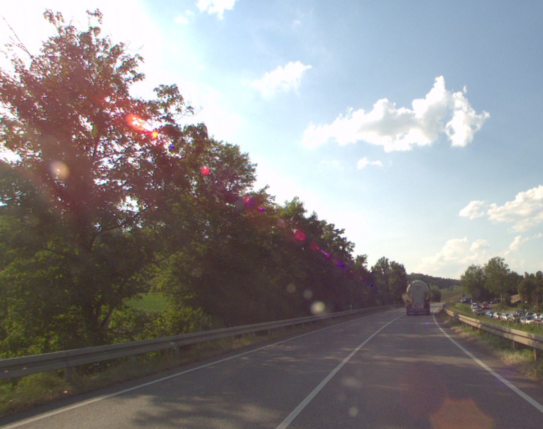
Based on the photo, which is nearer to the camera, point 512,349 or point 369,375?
point 369,375

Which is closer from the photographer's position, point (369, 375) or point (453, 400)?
point (453, 400)

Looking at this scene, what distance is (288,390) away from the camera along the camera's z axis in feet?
25.0

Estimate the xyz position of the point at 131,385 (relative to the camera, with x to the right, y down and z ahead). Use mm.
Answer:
(-2700, 3360, 9244)

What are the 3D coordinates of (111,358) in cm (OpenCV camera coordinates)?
(-333, 311, 1025)

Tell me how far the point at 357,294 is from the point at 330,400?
190 feet

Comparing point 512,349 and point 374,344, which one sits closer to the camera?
point 512,349

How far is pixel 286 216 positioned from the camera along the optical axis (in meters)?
36.6

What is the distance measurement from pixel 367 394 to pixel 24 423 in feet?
15.6

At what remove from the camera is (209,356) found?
1325 cm

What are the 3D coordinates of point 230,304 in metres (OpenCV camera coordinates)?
(-2.19, 4.93, 25.18)

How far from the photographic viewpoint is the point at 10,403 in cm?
745

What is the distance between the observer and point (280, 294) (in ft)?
105

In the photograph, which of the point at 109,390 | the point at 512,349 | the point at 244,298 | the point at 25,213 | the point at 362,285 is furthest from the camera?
the point at 362,285

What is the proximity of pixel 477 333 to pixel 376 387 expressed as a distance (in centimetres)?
1097

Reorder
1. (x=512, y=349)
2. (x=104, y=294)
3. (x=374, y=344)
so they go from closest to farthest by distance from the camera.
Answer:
1. (x=512, y=349)
2. (x=374, y=344)
3. (x=104, y=294)

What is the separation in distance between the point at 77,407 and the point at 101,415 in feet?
2.71

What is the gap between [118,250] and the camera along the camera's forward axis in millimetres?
17479

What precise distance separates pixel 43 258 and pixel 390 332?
15.0 m

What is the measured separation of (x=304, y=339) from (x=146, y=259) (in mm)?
7111

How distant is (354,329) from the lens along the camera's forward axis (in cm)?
2479

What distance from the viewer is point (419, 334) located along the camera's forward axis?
760 inches

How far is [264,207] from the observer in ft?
87.3
